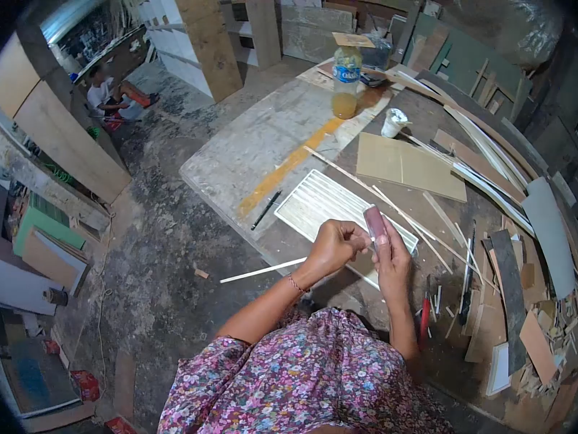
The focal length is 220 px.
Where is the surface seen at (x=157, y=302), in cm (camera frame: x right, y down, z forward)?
(-103.2, 65.3, 142.5)

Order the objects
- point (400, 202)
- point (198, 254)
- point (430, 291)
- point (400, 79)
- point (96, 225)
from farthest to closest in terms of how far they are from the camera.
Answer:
1. point (96, 225)
2. point (198, 254)
3. point (400, 79)
4. point (400, 202)
5. point (430, 291)

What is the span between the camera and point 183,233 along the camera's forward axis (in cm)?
160.3

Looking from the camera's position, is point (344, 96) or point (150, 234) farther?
point (150, 234)

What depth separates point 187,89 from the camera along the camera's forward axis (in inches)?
106.80

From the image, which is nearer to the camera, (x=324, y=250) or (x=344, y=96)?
(x=324, y=250)

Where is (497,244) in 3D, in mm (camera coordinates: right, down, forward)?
(604, 74, 424)

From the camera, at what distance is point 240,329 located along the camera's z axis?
1.027 feet

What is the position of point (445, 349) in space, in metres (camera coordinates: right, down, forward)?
(0.393, 0.330, 0.379)

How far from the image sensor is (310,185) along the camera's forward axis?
1.907 feet

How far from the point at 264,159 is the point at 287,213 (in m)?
0.25

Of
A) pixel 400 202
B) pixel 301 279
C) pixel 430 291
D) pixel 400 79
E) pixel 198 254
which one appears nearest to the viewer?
pixel 301 279

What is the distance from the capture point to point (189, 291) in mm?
1415

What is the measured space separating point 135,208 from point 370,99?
2128mm

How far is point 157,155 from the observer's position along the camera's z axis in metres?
2.02

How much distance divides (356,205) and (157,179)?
2.02 metres

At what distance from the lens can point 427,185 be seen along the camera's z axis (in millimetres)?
558

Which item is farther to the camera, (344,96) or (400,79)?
(400,79)

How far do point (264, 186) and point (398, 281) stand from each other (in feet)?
1.61

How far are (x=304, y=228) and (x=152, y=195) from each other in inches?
73.95

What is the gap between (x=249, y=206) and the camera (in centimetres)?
64.3

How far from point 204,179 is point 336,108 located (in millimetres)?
533

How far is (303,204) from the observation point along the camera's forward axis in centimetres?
55.8
